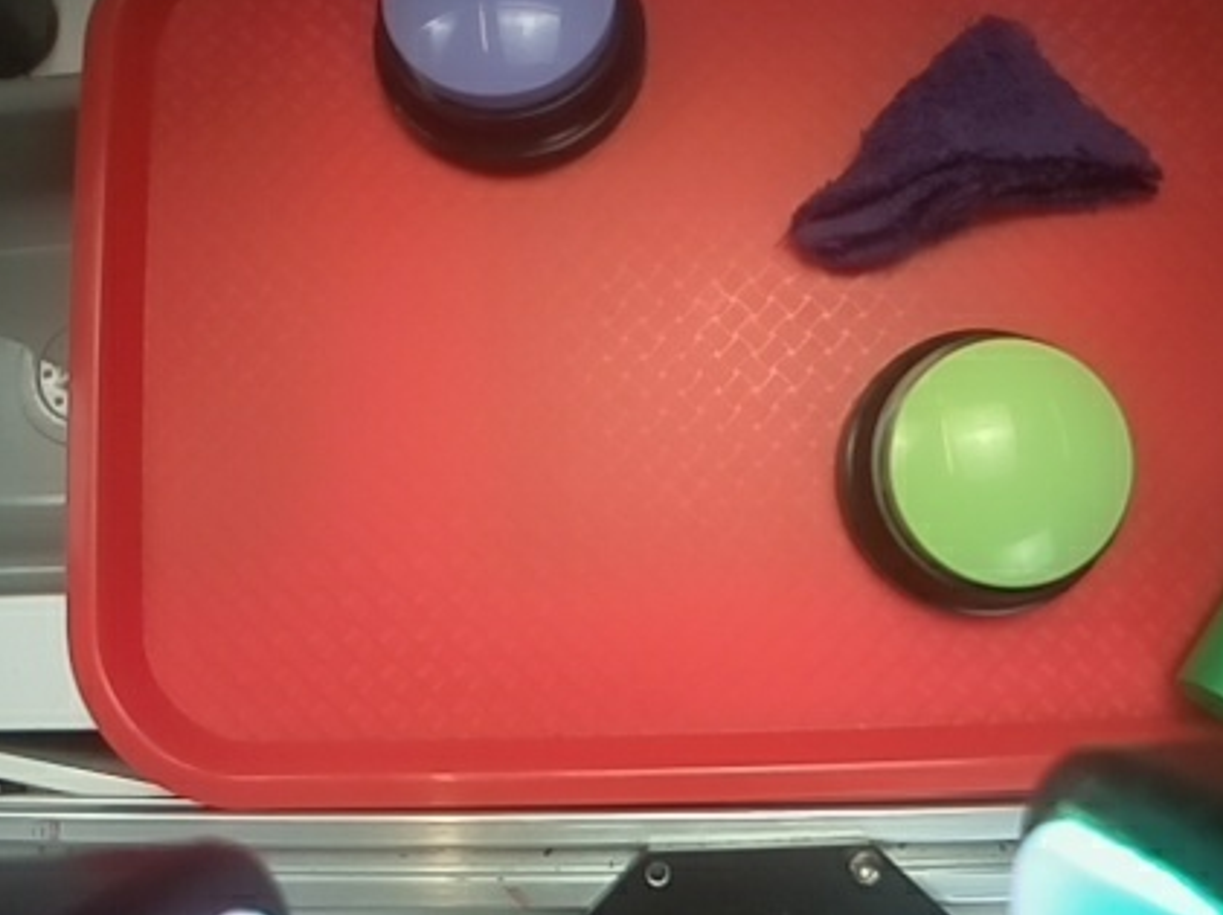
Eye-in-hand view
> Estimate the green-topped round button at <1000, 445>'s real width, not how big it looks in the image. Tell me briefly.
I'd estimate 0.074 meters.
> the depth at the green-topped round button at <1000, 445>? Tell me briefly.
I'd estimate 0.270 meters.
